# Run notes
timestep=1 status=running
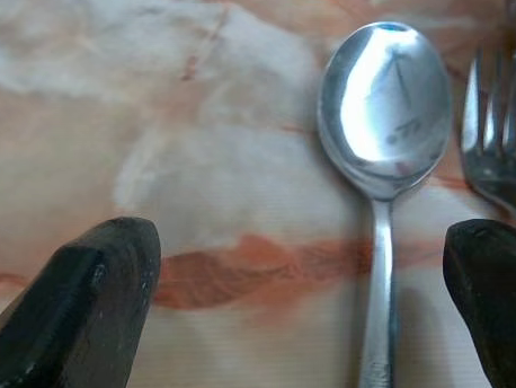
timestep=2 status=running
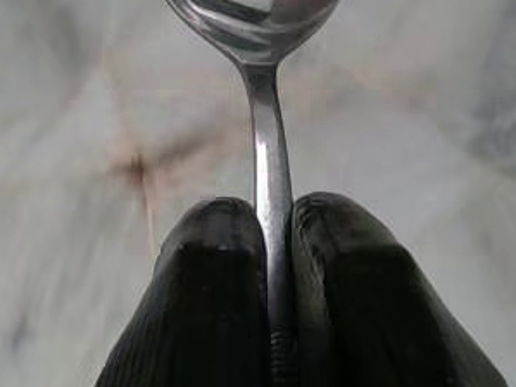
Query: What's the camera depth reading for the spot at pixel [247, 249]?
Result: 3 inches.
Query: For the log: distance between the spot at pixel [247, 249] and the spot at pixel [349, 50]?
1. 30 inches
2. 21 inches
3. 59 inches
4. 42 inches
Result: 1
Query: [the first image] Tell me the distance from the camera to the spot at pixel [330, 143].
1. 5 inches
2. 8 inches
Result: 1
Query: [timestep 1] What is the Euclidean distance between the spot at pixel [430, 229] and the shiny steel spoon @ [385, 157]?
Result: 1 inch.
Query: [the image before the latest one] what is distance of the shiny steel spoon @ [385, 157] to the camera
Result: 5 inches.
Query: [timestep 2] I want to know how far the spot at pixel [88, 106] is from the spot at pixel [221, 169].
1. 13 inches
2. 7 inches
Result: 2
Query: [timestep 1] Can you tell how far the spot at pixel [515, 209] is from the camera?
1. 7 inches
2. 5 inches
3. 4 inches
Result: 2
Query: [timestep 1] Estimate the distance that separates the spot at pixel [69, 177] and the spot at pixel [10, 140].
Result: 1 inch.
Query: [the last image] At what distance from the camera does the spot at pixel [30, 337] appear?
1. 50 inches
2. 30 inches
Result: 2
